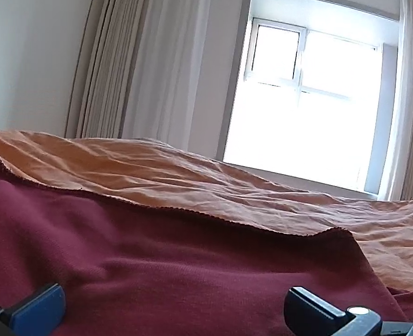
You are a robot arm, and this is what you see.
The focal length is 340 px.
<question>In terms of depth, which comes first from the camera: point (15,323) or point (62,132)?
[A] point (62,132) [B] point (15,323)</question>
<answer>[B]</answer>
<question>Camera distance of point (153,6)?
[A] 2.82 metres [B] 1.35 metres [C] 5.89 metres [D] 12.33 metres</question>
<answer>[A]</answer>
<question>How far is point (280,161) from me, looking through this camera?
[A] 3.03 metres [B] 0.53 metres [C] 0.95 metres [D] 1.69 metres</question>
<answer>[A]</answer>
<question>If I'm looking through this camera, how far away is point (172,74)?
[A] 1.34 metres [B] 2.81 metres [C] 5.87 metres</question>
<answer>[B]</answer>
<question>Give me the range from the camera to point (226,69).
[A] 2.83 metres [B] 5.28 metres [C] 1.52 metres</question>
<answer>[A]</answer>
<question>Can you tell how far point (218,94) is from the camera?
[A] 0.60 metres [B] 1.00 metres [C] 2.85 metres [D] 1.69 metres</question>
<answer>[C]</answer>
